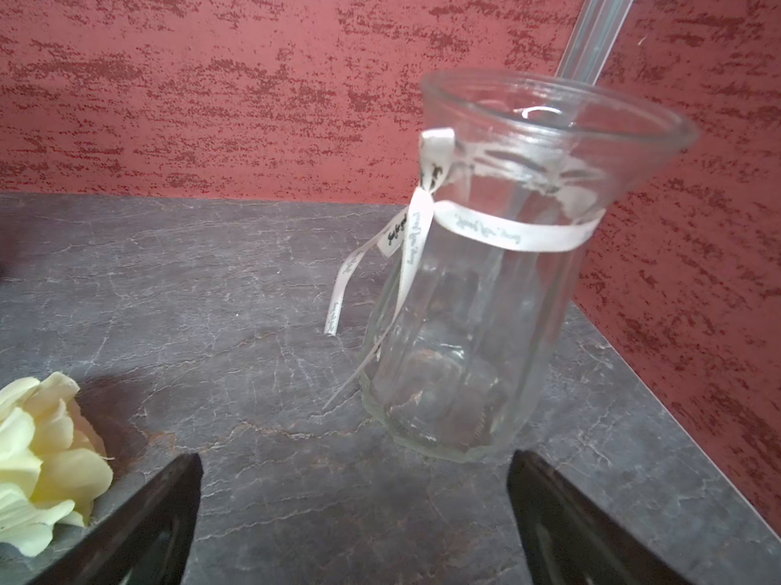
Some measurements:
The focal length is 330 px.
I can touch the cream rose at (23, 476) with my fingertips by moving 133 mm left, 36 mm down and 23 mm forward.
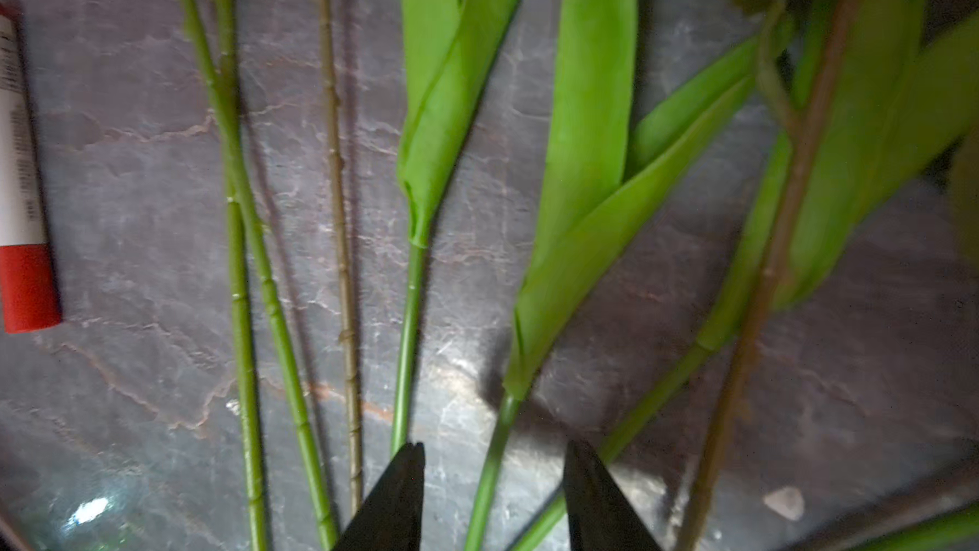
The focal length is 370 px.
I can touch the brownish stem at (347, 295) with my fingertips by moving 50 mm left, 19 mm up and 46 mm forward.
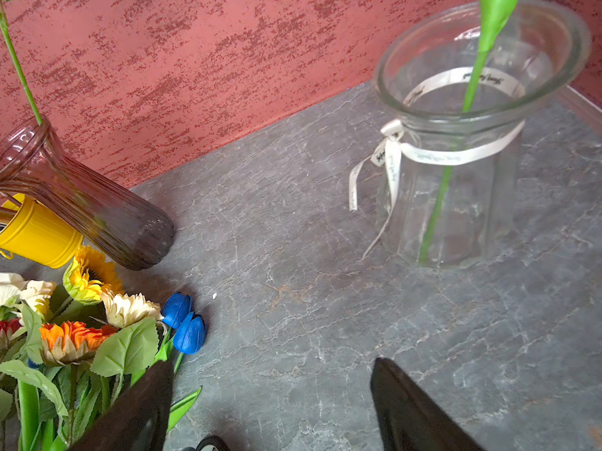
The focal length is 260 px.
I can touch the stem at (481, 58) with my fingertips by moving 128 mm right, 103 mm up and 122 mm forward.
